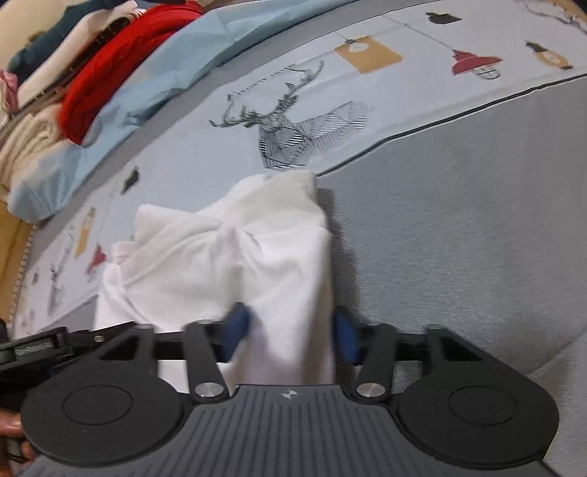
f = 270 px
Q: Of the light blue sheet at 175,63 and the spot at 247,453, which one is farther from the camera?
A: The light blue sheet at 175,63
Q: Of the spot at 262,151 and the spot at 101,270, which one is farther from the camera?
A: The spot at 101,270
Q: What distance is the spot at 204,361 from the camera at?
A: 69 mm
